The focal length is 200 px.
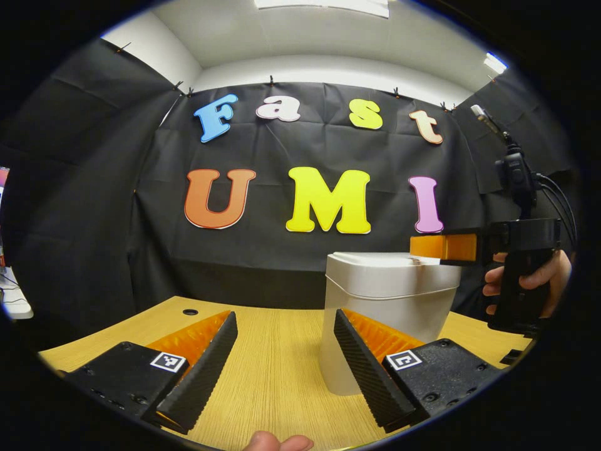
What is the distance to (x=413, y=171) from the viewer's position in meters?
0.793

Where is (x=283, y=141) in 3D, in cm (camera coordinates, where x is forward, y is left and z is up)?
(78.8, 6.6, 41.1)

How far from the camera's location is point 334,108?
0.829 meters

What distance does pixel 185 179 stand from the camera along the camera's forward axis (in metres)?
0.726

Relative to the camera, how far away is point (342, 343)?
0.115m

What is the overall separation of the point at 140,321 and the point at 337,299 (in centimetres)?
52.1

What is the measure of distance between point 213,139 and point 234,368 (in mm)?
941

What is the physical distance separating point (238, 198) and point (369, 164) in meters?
0.572

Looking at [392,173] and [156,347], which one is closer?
[156,347]

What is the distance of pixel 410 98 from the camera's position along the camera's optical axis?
867mm

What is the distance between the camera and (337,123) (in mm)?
817

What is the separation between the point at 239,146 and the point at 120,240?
670mm

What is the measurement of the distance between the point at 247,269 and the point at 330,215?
385 mm

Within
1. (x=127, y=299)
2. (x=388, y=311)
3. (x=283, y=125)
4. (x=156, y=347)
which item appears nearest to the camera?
(x=156, y=347)

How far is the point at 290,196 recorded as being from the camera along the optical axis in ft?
2.473

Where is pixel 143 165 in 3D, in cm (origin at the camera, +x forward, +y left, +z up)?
(63.7, 68.2, 30.6)

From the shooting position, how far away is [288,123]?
0.801 meters

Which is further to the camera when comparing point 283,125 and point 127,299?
point 283,125

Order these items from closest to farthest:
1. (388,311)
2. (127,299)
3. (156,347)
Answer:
(156,347)
(388,311)
(127,299)

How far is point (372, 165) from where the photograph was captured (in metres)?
0.797

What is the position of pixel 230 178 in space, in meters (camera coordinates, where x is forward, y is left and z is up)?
(0.748, 0.280, 0.215)

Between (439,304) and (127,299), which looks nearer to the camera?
(439,304)

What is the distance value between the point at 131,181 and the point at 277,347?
2.826 feet
